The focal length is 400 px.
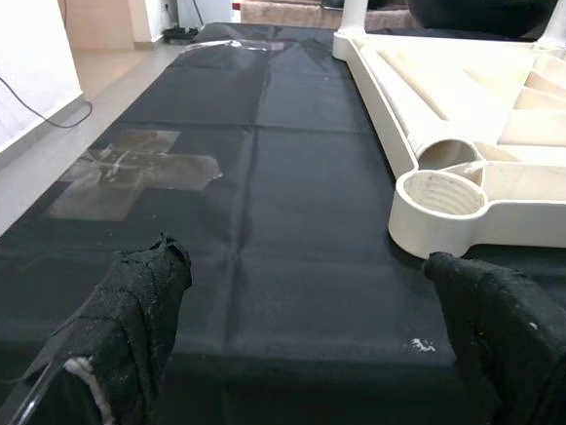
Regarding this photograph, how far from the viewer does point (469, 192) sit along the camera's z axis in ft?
0.808

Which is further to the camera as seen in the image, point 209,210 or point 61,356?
point 209,210

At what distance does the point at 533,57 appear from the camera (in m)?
0.607

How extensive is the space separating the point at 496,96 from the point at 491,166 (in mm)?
250

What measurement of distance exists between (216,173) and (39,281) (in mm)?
148

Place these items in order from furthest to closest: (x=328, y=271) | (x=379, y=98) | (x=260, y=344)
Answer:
(x=379, y=98) → (x=328, y=271) → (x=260, y=344)

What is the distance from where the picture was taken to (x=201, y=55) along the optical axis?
0.616 m

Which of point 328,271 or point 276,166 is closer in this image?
point 328,271

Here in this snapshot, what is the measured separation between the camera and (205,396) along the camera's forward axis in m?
0.184

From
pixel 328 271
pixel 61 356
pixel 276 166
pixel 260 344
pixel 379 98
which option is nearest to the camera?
pixel 61 356

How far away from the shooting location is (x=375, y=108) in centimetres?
42.2

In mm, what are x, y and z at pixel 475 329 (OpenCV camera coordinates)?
(40, 24, 81)

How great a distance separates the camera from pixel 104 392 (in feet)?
0.202

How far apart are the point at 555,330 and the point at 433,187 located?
0.202 metres

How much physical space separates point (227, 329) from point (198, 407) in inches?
1.54

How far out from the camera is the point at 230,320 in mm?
198

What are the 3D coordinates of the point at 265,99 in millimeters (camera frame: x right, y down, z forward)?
(-20, -132, 468)

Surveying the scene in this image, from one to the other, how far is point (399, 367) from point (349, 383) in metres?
0.024

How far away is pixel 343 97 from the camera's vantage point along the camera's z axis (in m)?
0.493

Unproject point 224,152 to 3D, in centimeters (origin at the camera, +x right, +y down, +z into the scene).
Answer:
(-5.1, -5.3, 35.2)

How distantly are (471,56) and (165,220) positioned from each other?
0.554 metres

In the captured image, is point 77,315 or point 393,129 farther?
point 393,129

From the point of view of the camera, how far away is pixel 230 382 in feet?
0.586
